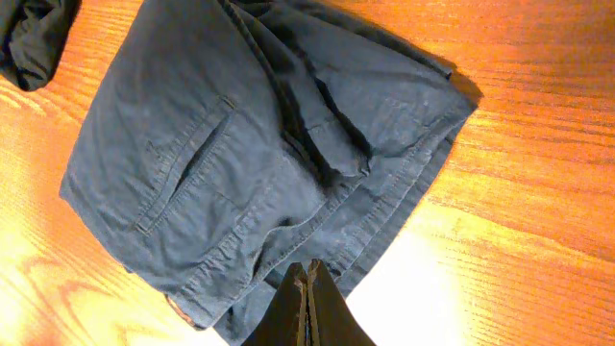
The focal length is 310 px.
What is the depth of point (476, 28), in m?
0.202
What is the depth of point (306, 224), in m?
0.239
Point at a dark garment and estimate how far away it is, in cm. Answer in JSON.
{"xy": [274, 121], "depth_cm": 21.8}
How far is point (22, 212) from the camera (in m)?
0.428
